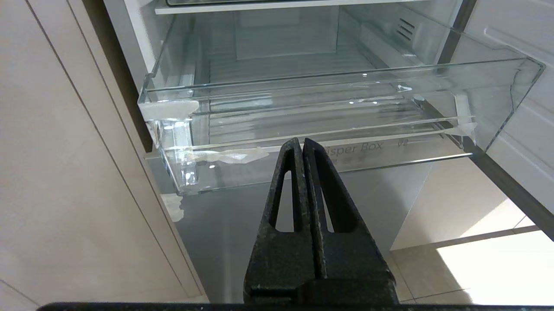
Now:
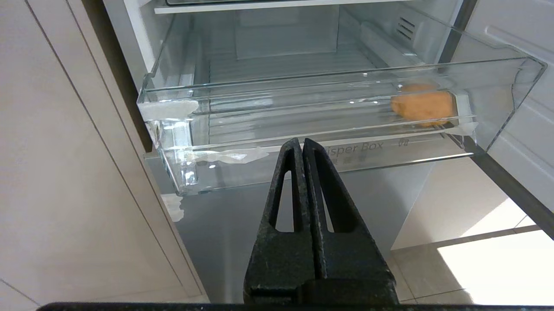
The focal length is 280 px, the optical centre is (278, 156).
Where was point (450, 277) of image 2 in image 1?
[449, 278]
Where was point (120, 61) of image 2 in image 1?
[120, 61]
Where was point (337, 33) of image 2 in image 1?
[337, 34]
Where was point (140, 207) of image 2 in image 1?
[140, 207]
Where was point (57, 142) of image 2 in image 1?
[57, 142]
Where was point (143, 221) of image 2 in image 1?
[142, 222]
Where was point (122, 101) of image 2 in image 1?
[123, 101]
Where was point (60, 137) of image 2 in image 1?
[60, 137]
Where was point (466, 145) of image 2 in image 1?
[465, 146]
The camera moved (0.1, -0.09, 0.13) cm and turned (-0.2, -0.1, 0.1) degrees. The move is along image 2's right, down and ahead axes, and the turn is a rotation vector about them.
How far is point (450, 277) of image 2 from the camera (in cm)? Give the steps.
Match in image 1: (449, 278)
Lens distortion: small
Corrected for the turn = (449, 278) rotated by (0.2, 0.1, -0.1) degrees = (450, 277)
Disparity in x = 450 − 450 = 0 px, too small to triangulate
Estimated depth ≈ 105.2 cm
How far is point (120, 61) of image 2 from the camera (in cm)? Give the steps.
Match in image 1: (120, 61)
Lens distortion: small
Corrected for the turn = (120, 61) rotated by (0.2, 0.1, -0.1) degrees = (120, 60)
Disparity in y = 60 − 61 = -1 px, too small to triangulate
Estimated depth ≈ 49.3 cm
